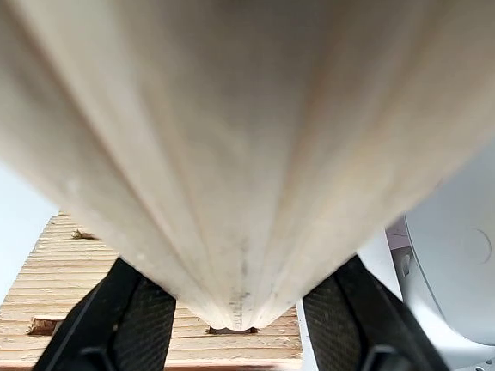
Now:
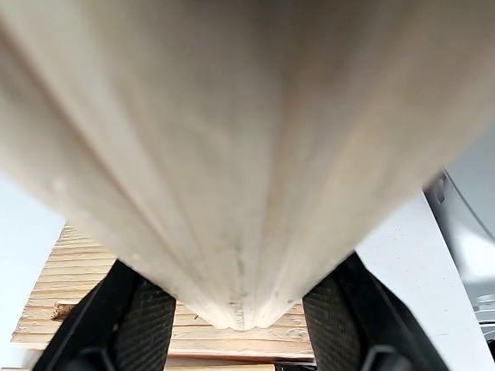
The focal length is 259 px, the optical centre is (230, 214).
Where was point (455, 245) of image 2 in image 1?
hidden
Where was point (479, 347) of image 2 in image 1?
out of view
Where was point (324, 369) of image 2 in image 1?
on the gripper
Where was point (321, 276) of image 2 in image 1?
on the gripper
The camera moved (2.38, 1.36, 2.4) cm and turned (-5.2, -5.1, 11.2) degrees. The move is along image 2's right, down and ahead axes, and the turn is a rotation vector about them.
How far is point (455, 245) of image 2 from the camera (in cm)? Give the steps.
Match in image 1: hidden, so can't triangulate
Estimated depth ≈ 19.7 cm
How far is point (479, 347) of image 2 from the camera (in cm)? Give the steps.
Match in image 1: out of view, so can't triangulate
Estimated depth ≈ 15.6 cm
